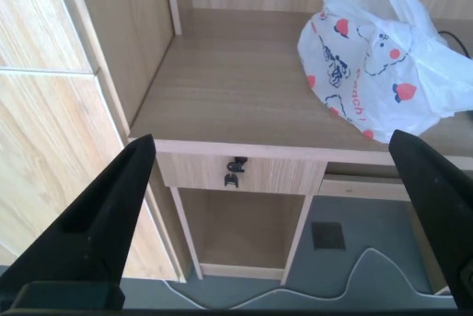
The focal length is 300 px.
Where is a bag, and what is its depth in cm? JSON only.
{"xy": [388, 76], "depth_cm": 36.8}
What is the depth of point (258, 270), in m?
0.91
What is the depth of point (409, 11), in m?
0.52
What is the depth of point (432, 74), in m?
0.35
